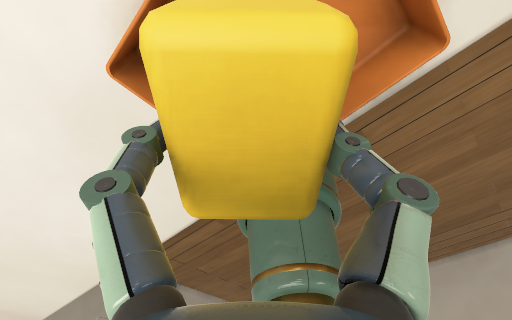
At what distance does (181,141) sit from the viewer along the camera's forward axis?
7.0 centimetres

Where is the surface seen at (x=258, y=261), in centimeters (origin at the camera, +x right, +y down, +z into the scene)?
(0.4, 17.7, 41.2)

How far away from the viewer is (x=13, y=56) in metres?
0.216

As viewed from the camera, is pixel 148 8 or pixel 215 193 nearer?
pixel 215 193

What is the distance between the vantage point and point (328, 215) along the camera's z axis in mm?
469

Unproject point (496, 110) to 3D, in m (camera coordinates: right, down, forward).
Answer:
(1.120, -0.231, 1.101)

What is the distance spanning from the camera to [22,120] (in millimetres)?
260

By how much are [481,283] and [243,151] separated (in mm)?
2641

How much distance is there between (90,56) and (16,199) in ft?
0.934

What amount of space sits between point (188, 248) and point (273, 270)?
5.628 feet

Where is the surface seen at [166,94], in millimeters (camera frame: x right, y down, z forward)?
(-23, -17, 61)

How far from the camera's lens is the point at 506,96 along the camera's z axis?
1.055m

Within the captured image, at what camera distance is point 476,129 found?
1.170 m

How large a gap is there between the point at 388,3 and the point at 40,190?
0.469 metres

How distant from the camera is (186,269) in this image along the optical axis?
2.153 m

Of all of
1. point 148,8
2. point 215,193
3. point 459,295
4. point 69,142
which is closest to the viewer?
point 215,193

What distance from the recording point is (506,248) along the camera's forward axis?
183.0 cm

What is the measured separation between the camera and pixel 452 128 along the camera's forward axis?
1.165m

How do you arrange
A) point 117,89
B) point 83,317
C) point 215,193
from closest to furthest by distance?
1. point 215,193
2. point 117,89
3. point 83,317

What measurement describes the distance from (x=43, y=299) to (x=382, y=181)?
87.4 centimetres

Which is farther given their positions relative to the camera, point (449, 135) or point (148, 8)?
point (449, 135)

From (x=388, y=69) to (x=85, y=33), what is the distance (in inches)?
10.12

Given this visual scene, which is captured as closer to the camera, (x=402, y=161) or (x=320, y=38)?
(x=320, y=38)
